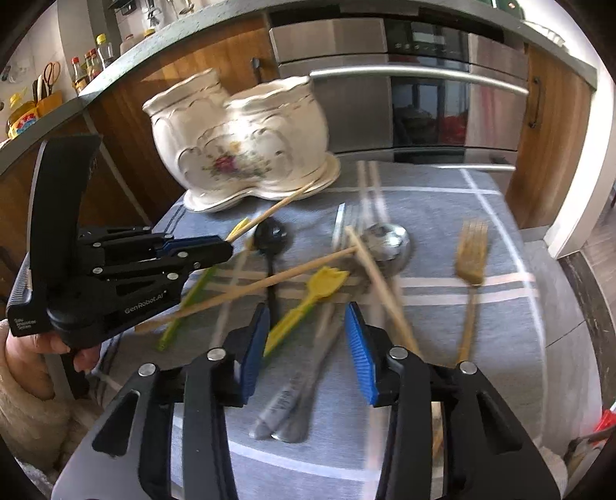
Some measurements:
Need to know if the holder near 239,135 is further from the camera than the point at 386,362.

yep

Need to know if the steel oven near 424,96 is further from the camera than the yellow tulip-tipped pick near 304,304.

yep

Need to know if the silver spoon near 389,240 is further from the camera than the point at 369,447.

yep

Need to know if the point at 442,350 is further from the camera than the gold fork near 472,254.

nope

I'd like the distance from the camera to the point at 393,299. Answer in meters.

0.155 meters

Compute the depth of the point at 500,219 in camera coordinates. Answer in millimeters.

175 millimeters

